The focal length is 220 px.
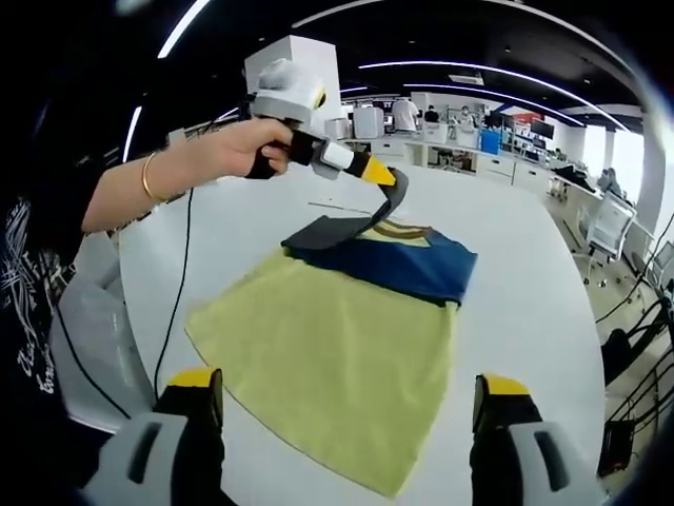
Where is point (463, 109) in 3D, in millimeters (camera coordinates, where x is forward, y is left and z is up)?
(4475, -3410, 4712)

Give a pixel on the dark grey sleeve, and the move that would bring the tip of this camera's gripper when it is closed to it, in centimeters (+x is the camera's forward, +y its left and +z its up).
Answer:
(348, 227), offset (34.5, 0.8, 15.1)

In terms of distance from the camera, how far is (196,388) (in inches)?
2.83

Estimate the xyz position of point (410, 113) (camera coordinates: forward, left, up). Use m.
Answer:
(3.374, -1.237, 3.065)

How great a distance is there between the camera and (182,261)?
1.454 ft

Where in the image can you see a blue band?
[400,269]

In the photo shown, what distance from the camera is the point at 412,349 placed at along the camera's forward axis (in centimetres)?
23.4

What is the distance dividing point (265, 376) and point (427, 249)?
0.33 meters

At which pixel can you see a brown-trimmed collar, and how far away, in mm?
(398,229), 445 mm

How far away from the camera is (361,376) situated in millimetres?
214

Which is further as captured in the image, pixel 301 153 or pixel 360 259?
pixel 360 259

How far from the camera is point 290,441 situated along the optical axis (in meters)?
0.16

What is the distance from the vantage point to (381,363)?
22.5 centimetres

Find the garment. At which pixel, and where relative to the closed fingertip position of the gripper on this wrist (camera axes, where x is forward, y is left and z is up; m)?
(337,337), offset (0.130, 0.022, -0.024)

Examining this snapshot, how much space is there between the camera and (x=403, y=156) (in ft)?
6.81

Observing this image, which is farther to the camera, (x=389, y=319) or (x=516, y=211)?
(x=516, y=211)

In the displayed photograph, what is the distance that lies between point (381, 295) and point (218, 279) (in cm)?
29.9

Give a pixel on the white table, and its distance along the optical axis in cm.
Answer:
(527, 285), 28.7 cm

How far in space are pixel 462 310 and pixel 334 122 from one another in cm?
264.5

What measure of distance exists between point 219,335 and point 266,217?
1.294 ft

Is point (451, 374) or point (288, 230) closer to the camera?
point (451, 374)

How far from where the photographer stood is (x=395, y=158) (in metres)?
2.13
